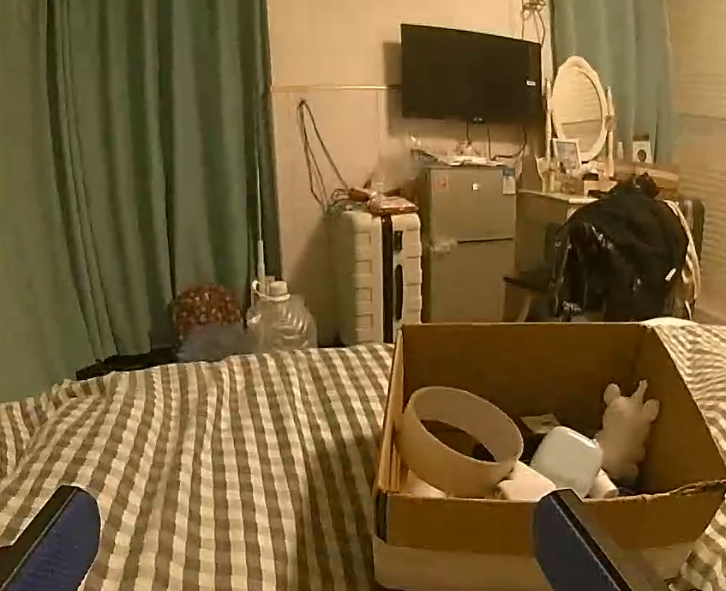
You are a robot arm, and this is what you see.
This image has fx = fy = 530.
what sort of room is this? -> a bedroom
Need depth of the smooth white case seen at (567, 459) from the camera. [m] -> Measured from the camera, the smooth white case seen at (567, 459) is 0.338 m away.
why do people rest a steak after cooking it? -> resting lets the juices settle back into the meat so fewer run out when it's cut.
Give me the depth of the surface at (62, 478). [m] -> The scene depth at the surface at (62, 478) is 0.273 m.
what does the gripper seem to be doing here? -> it seems to be reaching toward an open box of small items, maybe to pick something out or put something in.
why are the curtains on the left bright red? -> they aren't red, the curtains on the left are green.
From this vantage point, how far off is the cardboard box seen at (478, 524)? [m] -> The distance from the camera to the cardboard box seen at (478, 524) comes out to 0.260 m.
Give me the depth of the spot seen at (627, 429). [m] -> Looking through the camera, the spot seen at (627, 429) is about 0.372 m away.
